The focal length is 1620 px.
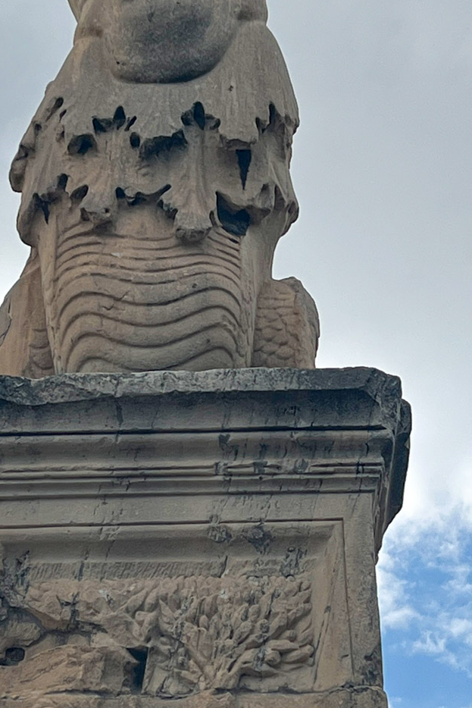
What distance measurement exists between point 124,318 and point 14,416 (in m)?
0.57

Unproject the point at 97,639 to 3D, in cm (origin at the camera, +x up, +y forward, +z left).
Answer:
(-80, 450, 39)

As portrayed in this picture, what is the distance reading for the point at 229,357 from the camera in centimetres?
510

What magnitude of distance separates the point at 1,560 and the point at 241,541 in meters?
0.69

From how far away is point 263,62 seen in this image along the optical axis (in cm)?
576

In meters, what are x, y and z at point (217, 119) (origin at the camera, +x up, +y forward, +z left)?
(0.79, 5.50, 0.06)

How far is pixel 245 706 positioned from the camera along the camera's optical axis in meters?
4.43

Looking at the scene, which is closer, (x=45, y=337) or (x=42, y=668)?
(x=42, y=668)

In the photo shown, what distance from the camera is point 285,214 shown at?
569cm

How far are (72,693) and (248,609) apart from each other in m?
0.54

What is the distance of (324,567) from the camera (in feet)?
15.2

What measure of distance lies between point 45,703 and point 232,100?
7.29 feet

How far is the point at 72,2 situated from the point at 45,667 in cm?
276

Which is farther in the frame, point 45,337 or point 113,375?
point 45,337

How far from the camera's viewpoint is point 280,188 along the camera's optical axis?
5.59 meters

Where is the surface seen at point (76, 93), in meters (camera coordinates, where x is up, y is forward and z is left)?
(0.91, 5.67, 0.56)

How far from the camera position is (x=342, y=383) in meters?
4.69

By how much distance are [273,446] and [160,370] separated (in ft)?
1.60

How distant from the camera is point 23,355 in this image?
5598mm

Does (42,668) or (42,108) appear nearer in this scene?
(42,668)

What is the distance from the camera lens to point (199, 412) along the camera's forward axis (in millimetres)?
4680
